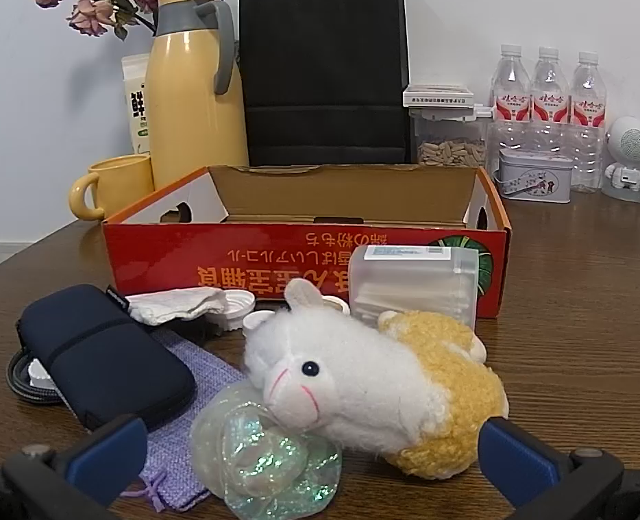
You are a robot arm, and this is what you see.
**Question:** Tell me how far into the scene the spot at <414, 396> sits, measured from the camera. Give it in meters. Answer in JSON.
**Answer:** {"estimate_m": 0.200}

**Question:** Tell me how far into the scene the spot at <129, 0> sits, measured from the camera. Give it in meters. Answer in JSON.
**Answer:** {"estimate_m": 0.749}

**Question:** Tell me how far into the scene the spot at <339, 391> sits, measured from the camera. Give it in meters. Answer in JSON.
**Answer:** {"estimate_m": 0.191}

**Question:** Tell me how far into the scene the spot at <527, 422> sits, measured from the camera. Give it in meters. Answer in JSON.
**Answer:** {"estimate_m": 0.261}

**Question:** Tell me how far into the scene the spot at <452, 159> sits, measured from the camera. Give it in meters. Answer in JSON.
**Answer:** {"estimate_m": 0.698}

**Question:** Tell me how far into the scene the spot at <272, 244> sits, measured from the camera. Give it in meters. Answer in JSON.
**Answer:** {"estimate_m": 0.382}

